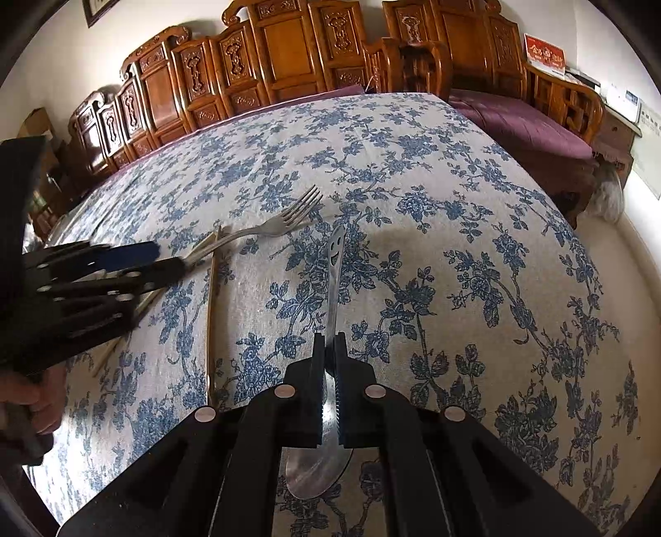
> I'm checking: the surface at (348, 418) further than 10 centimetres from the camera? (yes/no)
No.
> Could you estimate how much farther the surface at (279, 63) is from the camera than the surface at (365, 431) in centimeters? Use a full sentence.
Depth-wise, the surface at (279, 63) exceeds the surface at (365, 431) by 74.4 centimetres.
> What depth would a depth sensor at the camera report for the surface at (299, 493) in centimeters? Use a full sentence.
Relative to the camera, the surface at (299, 493) sits at a depth of 9.2 centimetres.
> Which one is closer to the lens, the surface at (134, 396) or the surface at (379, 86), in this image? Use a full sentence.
Out of the surface at (134, 396) and the surface at (379, 86), closest to the camera is the surface at (134, 396).
